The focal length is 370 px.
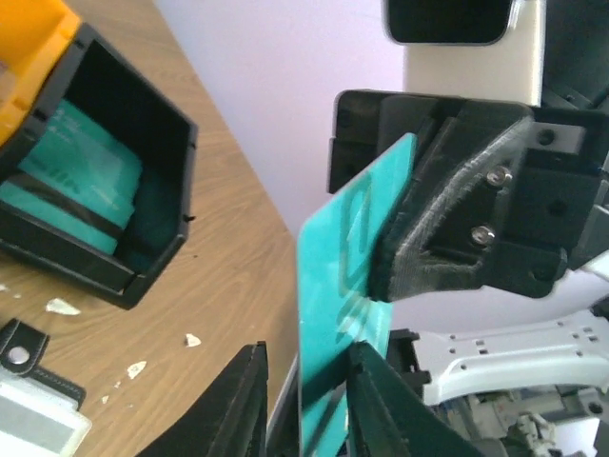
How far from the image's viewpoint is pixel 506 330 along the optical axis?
0.39 metres

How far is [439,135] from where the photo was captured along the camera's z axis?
11.1cm

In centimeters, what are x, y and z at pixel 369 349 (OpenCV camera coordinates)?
(1.4, 2.5, 8.1)

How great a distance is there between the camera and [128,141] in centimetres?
35.1

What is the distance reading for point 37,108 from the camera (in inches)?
8.12

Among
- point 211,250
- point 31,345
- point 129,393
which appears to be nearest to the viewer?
point 31,345

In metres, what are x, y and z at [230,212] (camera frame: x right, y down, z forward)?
(-0.098, -0.027, 0.507)

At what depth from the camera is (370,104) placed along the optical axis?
146mm

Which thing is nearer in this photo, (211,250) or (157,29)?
(211,250)

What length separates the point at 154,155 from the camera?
14.17 inches

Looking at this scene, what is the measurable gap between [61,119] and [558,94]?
0.34m

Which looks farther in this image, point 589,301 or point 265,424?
point 589,301

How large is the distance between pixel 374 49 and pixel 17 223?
20.93 inches

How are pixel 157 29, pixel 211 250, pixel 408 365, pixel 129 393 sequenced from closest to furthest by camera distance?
pixel 129 393
pixel 408 365
pixel 211 250
pixel 157 29

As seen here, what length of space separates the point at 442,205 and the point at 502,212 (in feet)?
0.14

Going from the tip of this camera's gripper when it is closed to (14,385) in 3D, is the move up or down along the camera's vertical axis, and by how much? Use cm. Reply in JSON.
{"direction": "down", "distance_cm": 4.3}

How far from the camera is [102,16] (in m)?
0.44

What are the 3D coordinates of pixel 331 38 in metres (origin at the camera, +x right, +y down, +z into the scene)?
(0.045, -0.304, 0.581)

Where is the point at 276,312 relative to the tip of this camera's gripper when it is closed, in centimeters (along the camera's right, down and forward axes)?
(-3.6, 7.3, 40.3)

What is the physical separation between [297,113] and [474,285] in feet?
1.80

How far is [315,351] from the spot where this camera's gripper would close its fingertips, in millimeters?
25

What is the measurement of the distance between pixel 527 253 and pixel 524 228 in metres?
0.01

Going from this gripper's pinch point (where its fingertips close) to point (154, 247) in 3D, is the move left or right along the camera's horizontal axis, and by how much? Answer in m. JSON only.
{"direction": "left", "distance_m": 0.110}

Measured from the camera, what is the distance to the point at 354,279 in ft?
0.26

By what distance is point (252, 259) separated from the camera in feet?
1.66

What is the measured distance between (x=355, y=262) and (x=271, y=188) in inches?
24.03

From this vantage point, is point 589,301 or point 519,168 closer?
point 519,168
